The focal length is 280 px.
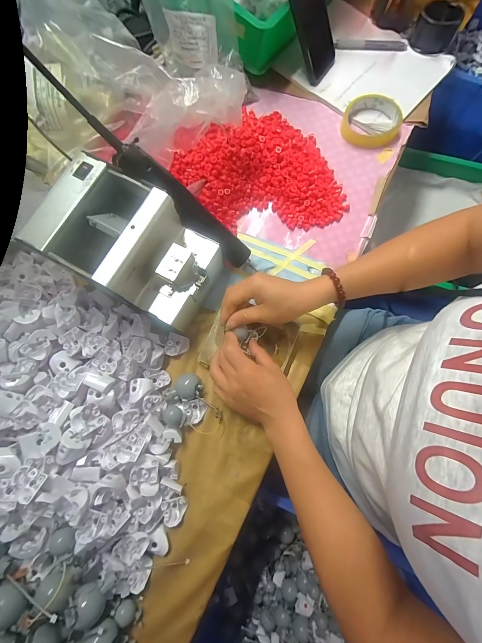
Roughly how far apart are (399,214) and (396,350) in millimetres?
679

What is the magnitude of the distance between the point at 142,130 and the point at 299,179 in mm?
236

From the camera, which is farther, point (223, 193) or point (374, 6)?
point (374, 6)

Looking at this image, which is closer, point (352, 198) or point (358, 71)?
point (352, 198)

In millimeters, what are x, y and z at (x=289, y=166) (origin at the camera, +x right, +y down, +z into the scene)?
(77, -249, 442)

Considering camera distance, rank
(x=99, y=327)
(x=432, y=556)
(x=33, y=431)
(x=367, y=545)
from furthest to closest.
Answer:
(x=99, y=327) → (x=33, y=431) → (x=367, y=545) → (x=432, y=556)

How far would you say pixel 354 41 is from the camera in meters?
0.52

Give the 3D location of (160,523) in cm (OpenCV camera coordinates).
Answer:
(-10.3, 25.8, 35.3)

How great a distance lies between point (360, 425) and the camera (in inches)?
11.90

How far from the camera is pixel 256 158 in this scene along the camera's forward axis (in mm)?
448

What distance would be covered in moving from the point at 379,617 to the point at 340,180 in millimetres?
524

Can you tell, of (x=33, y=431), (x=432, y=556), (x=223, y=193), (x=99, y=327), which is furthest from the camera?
(x=223, y=193)

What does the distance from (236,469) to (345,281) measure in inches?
11.05

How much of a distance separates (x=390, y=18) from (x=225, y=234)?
0.61 meters

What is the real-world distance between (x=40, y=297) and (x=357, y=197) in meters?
0.52

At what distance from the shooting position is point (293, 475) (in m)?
0.29

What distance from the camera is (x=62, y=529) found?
0.31m

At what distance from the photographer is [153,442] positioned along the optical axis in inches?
14.28

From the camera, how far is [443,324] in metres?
0.21

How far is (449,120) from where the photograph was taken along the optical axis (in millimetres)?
752

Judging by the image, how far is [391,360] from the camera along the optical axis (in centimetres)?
30.8

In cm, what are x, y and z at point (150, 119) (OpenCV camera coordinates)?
(-11.5, -25.5, 34.8)

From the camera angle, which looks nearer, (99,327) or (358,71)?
(99,327)
